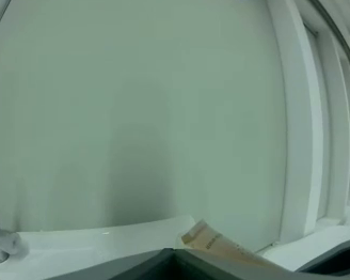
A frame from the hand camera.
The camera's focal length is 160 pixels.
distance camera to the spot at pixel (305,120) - 87.9 centimeters
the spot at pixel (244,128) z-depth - 78.1 centimeters
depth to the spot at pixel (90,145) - 48.5 centimeters
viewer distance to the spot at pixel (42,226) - 37.9 centimeters
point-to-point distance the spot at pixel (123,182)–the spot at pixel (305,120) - 110.6 centimeters
